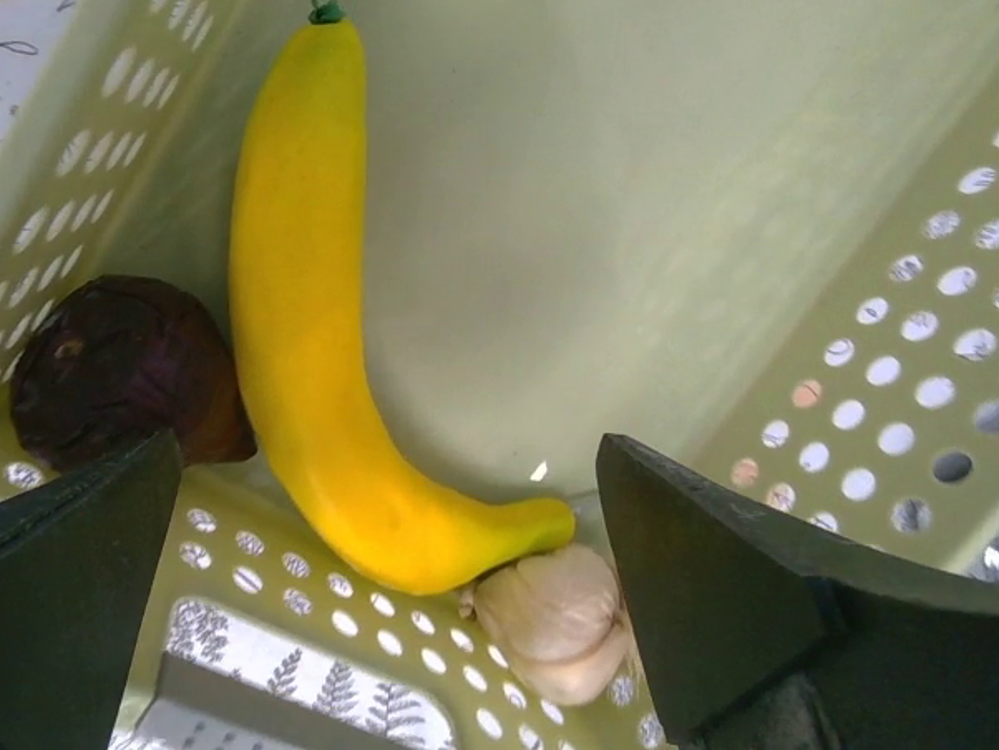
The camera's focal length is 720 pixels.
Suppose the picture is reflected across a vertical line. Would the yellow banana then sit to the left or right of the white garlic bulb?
Right.
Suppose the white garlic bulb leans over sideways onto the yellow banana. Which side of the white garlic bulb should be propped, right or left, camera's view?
Left.
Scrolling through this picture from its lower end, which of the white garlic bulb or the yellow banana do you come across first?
The white garlic bulb.
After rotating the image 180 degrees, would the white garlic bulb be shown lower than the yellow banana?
No.
